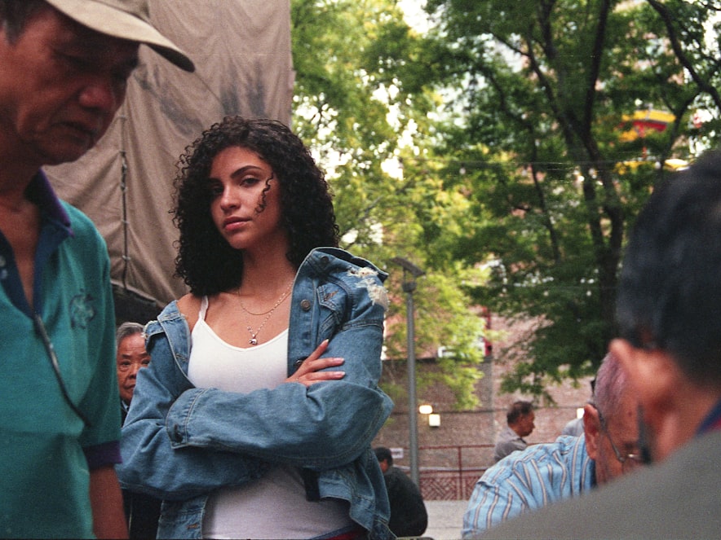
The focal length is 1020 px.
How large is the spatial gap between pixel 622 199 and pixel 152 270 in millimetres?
8775

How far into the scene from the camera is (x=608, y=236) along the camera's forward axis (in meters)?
16.4

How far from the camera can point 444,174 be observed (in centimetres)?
1816

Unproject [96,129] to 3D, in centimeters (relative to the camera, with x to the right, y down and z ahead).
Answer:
(-39, -21, 151)

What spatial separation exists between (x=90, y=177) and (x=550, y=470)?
5.90m

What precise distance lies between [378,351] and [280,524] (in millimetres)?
457

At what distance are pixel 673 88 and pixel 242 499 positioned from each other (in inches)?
561

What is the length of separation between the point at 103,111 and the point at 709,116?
1339 centimetres

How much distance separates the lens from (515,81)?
55.8 feet

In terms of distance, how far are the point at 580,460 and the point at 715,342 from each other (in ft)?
6.59

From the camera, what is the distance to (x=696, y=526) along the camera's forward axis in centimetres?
73

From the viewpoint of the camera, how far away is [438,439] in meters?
41.9

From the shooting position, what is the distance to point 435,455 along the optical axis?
39673 millimetres

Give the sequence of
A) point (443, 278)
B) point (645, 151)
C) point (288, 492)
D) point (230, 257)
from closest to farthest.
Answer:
1. point (288, 492)
2. point (230, 257)
3. point (645, 151)
4. point (443, 278)

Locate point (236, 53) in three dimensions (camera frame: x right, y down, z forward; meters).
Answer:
(-1.15, -2.02, 9.48)

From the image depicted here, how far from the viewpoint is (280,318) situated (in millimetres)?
2446

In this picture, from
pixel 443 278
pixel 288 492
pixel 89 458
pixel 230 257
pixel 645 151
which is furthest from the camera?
pixel 443 278

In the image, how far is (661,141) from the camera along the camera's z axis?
51.0 feet

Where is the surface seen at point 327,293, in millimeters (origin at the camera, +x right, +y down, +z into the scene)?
(-78, 56, 2406)

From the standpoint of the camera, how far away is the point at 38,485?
1.43 metres

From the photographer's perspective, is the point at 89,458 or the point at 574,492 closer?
the point at 89,458

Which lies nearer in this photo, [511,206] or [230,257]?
[230,257]

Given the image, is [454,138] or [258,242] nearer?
[258,242]
